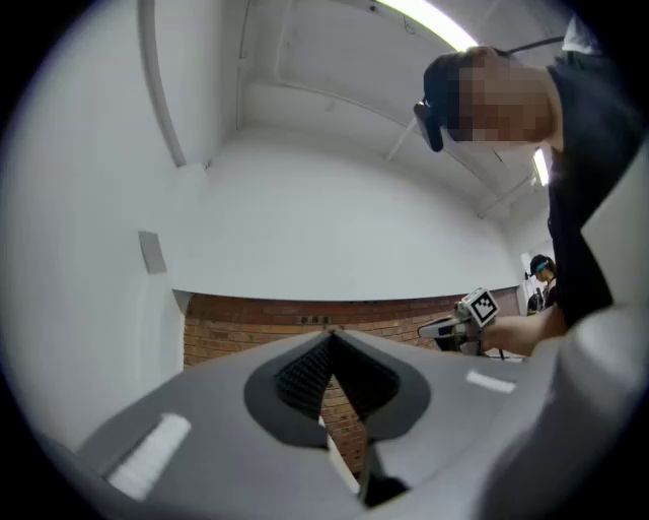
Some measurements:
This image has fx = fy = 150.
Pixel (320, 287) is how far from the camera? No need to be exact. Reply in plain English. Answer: The camera sees pixel (320, 287) at a depth of 0.8 m.
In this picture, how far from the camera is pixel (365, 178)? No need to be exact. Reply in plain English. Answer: The distance between the camera and pixel (365, 178) comes out to 1.3 m.
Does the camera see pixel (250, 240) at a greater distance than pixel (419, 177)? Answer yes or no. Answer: no
